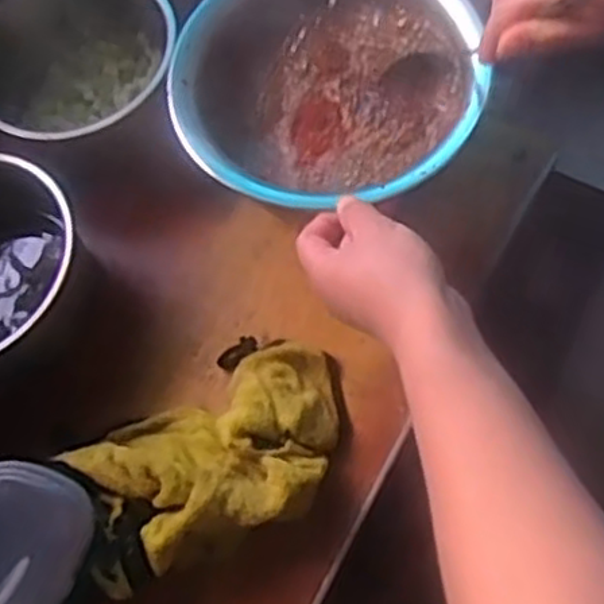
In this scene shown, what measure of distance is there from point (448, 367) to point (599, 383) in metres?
0.805

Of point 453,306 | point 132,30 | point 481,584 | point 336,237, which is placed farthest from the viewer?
point 132,30

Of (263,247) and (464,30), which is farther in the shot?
(263,247)

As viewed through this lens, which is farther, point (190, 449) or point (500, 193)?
point (500, 193)

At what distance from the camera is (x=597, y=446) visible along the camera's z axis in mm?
1115

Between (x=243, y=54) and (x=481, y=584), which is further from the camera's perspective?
(x=243, y=54)

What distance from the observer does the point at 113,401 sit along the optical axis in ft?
2.049

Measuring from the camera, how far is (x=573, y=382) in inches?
44.86

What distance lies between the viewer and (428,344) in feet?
1.370

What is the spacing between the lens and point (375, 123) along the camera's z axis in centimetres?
58.7

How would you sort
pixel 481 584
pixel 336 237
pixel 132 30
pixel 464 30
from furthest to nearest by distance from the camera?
pixel 132 30 > pixel 464 30 > pixel 336 237 > pixel 481 584

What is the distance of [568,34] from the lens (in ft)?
1.395

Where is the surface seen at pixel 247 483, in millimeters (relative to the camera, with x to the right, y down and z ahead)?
(-32, 108, 543)

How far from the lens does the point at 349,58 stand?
611mm

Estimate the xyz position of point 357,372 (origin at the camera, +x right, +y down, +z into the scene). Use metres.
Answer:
(0.039, 0.048, 0.600)

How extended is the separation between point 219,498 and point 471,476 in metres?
0.199

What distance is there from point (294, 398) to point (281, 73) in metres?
0.232

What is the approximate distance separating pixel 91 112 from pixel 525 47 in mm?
384

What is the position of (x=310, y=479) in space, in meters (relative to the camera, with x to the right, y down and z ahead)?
(0.007, 0.108, 0.550)

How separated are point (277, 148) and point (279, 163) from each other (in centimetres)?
1.1

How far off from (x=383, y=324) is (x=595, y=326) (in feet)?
2.606

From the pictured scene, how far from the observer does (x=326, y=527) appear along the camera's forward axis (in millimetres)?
567

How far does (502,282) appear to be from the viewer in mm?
1153
